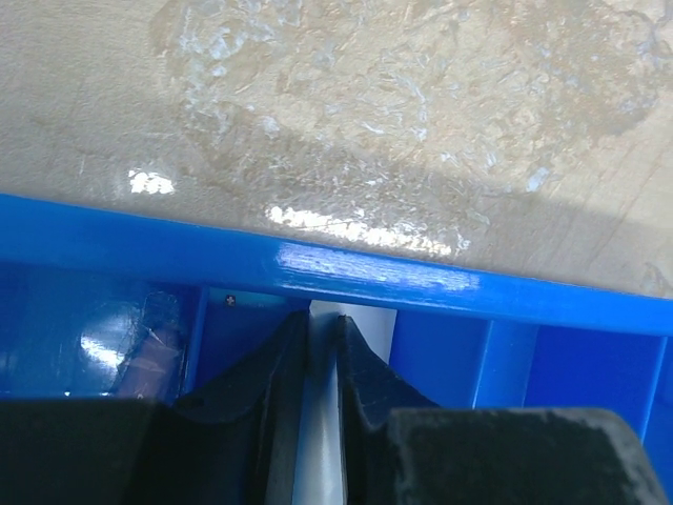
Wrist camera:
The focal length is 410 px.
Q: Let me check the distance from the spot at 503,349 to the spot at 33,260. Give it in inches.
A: approx. 7 in
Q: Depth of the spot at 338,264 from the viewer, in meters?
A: approx. 0.09 m
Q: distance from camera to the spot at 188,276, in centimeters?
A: approx. 8 cm
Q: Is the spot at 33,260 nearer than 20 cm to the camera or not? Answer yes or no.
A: yes
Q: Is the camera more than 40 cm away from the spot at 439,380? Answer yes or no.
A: no
